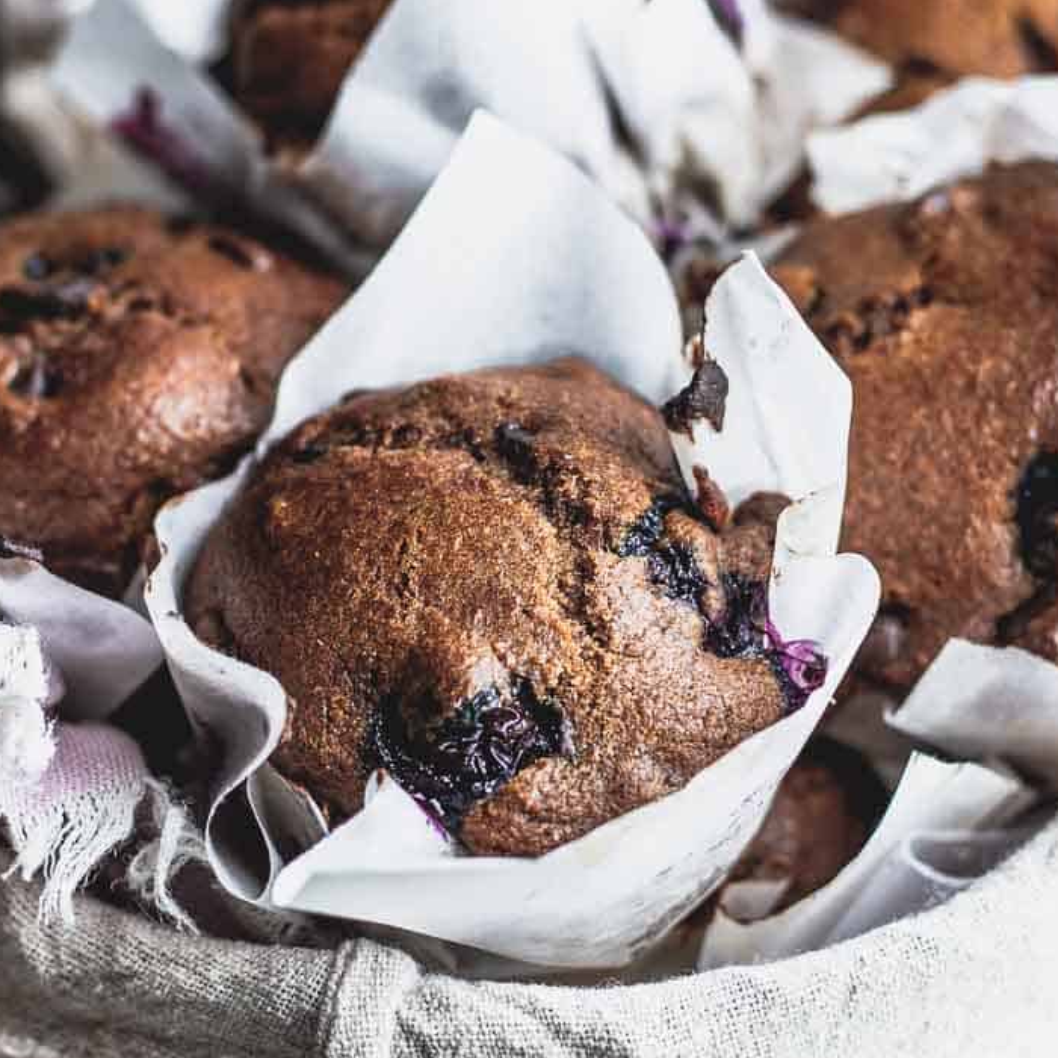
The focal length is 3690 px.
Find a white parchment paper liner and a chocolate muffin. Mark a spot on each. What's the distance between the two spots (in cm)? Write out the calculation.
White parchment paper liner: at (510, 310), depth ≈ 46.1 cm
Chocolate muffin: at (501, 602), depth ≈ 42.2 cm
Gap across the image ≈ 3.9 cm
Depth gap = 46.1 − 42.2 = 3.9 cm
Total distance = √(gap across the image² + depth gap²) = √(3.9² + 3.9²) = 5.5 cm
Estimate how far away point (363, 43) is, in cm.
49.1
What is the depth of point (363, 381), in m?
0.459
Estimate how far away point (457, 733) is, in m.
0.419
